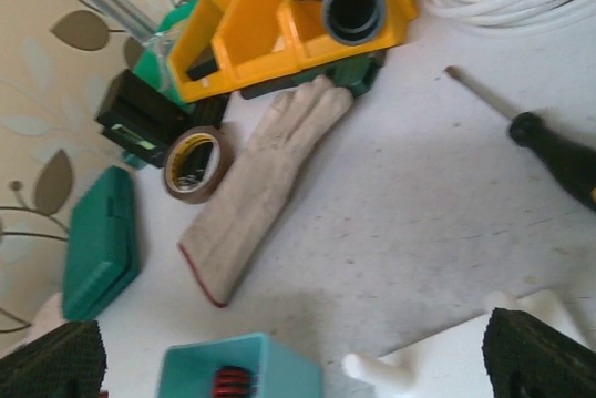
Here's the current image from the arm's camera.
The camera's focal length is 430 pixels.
[INFO] forward reach from fingertips to the black-handled screwdriver (centimeters): 15.2
[INFO] the tape roll depth along approach from the gripper tips (centimeters): 38.8
[INFO] the tape roll lateral offset from the fingertips (centimeters; count right as positive): -11.3
